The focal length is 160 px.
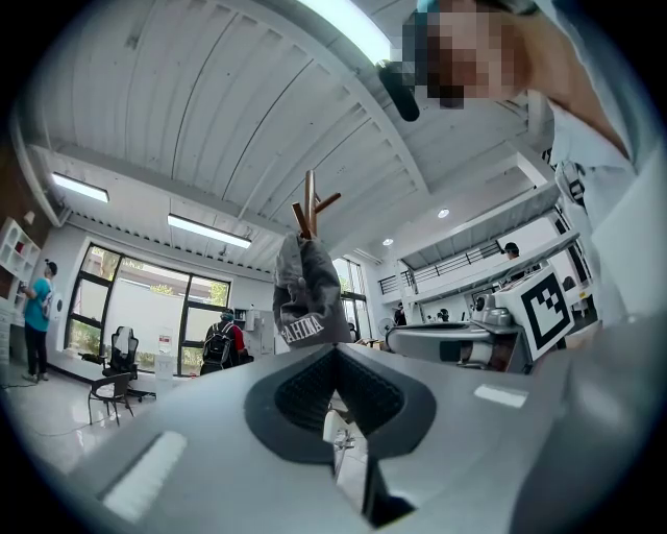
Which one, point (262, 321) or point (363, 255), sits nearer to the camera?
point (262, 321)

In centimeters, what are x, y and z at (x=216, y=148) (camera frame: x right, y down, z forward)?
(-124.1, -123.7, 118.2)

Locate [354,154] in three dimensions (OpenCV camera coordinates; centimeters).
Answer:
(22.3, -123.6, 152.1)

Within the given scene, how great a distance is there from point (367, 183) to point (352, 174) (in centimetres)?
24.4

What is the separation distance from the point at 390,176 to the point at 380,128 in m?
0.712

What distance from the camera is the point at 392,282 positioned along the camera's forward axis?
4122 mm

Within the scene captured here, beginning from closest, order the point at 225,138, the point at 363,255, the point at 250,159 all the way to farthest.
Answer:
1. the point at 225,138
2. the point at 250,159
3. the point at 363,255

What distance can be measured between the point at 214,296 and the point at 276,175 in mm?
3321

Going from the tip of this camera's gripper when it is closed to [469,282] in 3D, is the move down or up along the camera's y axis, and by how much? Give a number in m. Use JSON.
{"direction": "down", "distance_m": 0.067}

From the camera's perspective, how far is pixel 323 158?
152.6 cm

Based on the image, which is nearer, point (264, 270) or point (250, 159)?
point (250, 159)

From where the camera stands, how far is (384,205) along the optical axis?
2277mm

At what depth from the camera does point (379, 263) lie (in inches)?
175.44

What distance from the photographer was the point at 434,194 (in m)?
1.816

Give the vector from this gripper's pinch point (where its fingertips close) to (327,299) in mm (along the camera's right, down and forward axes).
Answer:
(-19, -1, 130)

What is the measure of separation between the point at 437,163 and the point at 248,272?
441.8 cm

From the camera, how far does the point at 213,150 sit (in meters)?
1.189

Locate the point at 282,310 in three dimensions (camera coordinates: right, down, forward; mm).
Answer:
(-80, 68, 233)

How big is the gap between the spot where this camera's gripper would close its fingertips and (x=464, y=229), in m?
1.563

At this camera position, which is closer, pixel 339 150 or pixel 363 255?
pixel 339 150

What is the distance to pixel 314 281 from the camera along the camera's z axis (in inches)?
10.61

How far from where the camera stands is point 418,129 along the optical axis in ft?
4.049

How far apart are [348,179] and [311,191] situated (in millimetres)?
1625

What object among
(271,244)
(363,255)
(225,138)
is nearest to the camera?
(225,138)

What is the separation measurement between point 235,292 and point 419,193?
4279mm

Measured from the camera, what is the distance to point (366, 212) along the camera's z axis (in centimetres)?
238.4

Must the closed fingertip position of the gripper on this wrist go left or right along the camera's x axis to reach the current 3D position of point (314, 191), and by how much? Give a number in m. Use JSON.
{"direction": "left", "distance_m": 0.073}
